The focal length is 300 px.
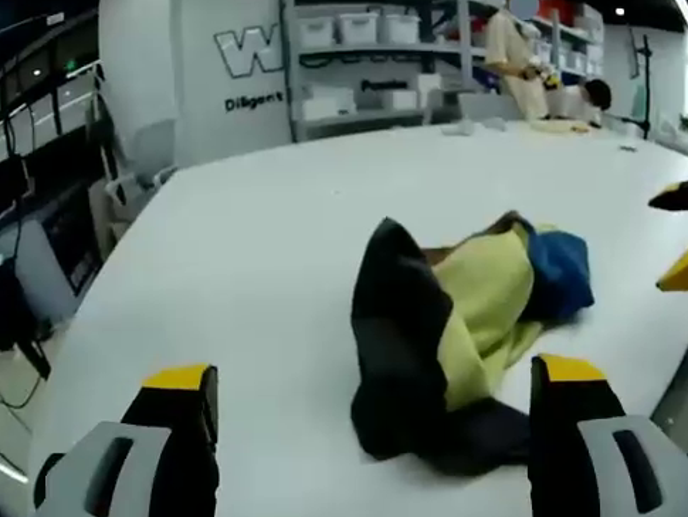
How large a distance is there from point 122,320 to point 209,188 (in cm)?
50.4

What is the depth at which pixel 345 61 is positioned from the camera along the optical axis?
7.790ft

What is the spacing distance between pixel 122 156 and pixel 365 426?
2544mm

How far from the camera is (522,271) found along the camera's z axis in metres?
0.208

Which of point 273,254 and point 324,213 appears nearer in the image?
point 273,254

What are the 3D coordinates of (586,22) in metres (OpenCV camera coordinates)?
(3.711, -3.556, 2.366)

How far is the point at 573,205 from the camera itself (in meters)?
0.432

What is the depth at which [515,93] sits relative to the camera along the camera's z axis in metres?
1.313

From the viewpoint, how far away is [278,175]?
74.0 cm

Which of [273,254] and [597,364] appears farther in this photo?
[273,254]

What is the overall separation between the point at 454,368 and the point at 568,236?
240mm

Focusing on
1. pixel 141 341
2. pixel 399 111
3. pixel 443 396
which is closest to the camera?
pixel 443 396

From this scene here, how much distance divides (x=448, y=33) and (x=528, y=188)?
119.43 inches

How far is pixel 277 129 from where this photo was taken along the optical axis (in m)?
2.505

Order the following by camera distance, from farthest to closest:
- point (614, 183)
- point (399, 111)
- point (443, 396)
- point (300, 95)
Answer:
point (399, 111)
point (300, 95)
point (614, 183)
point (443, 396)

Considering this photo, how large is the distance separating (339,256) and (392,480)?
27.8 cm

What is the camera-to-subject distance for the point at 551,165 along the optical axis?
63.6 cm

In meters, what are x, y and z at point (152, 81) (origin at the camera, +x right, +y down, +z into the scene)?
(-1.537, -1.295, 1.694)

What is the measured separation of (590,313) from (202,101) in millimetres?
2810

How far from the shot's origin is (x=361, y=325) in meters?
0.199

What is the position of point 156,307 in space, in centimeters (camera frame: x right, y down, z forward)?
(-23.9, 6.8, 33.0)

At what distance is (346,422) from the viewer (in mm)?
199
